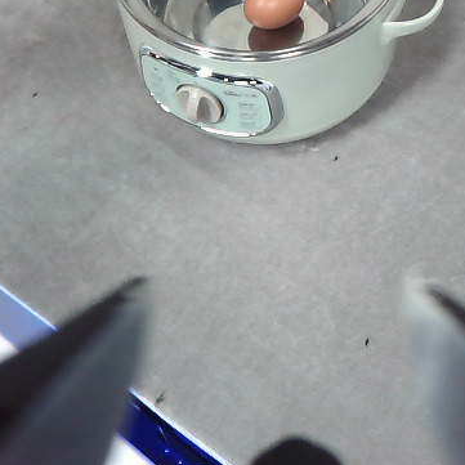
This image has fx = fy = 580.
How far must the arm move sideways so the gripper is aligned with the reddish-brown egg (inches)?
left: 0.4 inches
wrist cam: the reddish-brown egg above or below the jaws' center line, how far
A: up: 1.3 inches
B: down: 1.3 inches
A
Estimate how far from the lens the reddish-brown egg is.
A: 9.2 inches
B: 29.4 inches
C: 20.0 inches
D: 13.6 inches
C
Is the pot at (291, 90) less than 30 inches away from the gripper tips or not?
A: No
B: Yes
B
